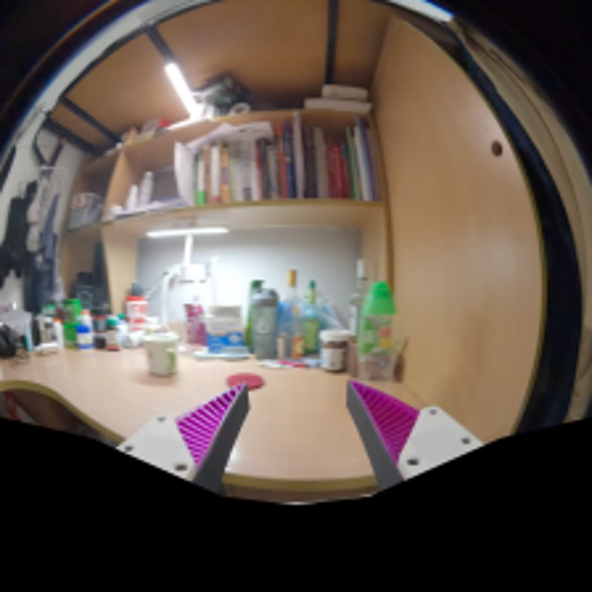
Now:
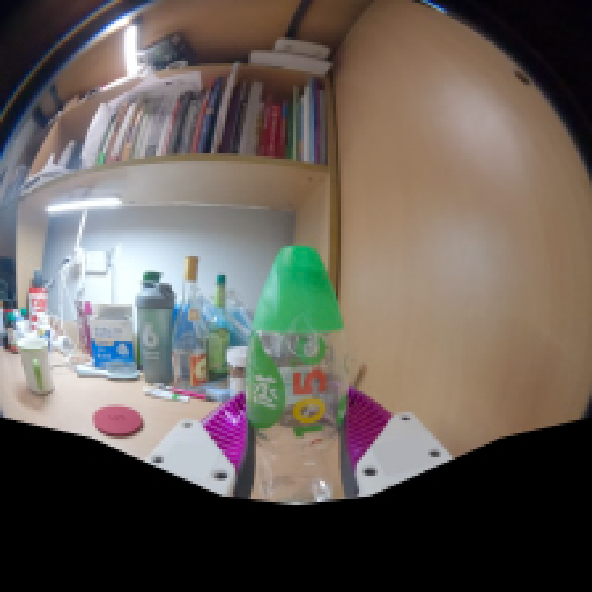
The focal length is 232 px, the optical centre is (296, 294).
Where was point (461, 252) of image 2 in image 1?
[450, 272]
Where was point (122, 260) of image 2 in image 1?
[220, 270]
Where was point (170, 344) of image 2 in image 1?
[277, 331]
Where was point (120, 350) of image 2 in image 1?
[232, 338]
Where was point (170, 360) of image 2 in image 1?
[275, 343]
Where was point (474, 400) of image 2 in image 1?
[457, 352]
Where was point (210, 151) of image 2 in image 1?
[297, 196]
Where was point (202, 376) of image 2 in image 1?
[300, 351]
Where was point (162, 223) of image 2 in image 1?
[253, 239]
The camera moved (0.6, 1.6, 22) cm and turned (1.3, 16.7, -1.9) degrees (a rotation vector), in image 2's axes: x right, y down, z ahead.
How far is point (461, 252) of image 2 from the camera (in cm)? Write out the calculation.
In image 1: (450, 272)
Lens distortion: too large to triangulate
Estimated depth ≈ 17.1 cm
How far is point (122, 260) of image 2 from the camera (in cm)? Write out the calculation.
In image 1: (220, 270)
Lens distortion: too large to triangulate
Estimated depth ≈ 63.2 cm
